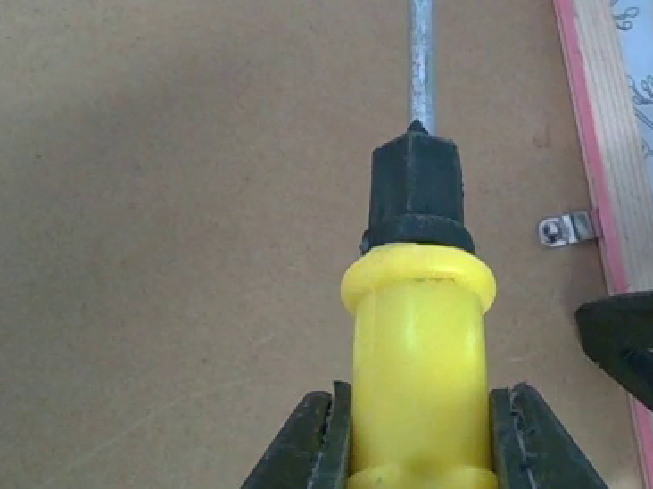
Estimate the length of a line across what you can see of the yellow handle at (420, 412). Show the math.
True size ≈ 1.4 cm
Endpoints: (354, 413), (488, 412)
Size in the image = √((488 − 354)² + (413 − 412)²) = 134 px
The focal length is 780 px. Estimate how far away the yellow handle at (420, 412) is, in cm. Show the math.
Depth = focal length × true size ÷ size in the image = 780 × 1.4 ÷ 134 = 8.1 cm
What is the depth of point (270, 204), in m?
0.18
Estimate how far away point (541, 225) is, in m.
0.20
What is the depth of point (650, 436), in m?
0.20
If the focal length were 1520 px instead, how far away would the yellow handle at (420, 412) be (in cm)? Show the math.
Depth = focal length × true size ÷ size in the image = 1520 × 1.4 ÷ 134 = 15.9 cm
